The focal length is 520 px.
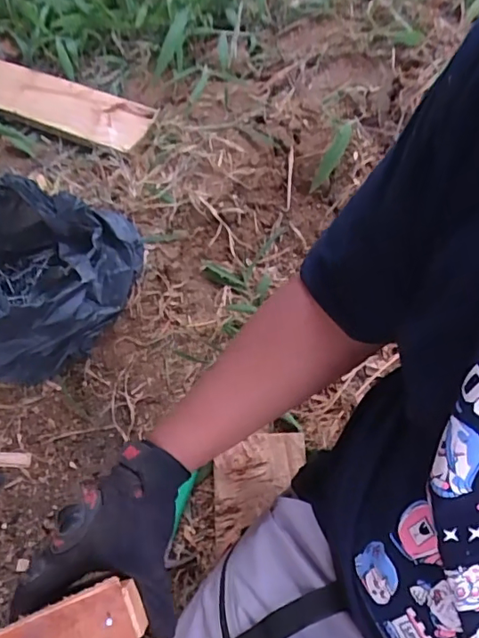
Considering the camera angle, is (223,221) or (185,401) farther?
(223,221)

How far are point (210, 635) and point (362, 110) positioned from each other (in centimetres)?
71.5

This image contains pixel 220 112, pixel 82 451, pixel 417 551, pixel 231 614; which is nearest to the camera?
pixel 417 551

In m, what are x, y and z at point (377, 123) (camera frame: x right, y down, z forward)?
(0.200, -0.278, 0.792)

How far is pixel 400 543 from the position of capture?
0.316 m

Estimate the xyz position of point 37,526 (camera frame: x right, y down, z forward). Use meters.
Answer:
(-0.249, 0.257, 0.624)

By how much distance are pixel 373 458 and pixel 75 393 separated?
1.487 ft

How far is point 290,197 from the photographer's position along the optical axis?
0.795 meters

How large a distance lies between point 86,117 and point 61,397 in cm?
46.4

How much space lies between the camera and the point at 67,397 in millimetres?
699

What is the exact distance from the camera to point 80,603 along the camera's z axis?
0.346 meters

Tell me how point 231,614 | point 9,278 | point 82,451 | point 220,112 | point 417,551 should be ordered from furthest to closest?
1. point 220,112
2. point 9,278
3. point 82,451
4. point 231,614
5. point 417,551

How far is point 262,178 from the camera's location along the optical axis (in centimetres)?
79.0

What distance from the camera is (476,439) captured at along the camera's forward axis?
0.796 feet

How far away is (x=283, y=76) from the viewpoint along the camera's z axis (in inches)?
32.96

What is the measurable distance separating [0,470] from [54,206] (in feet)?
1.142

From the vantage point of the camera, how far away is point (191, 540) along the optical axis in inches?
25.01

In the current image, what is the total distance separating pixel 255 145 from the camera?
31.55 inches

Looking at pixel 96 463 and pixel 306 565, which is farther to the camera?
pixel 96 463

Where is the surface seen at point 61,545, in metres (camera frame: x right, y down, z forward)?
(-0.145, 0.186, 0.411)

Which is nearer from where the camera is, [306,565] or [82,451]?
[306,565]

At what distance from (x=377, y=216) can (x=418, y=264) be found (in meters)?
0.061

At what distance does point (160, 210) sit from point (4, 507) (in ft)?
1.477
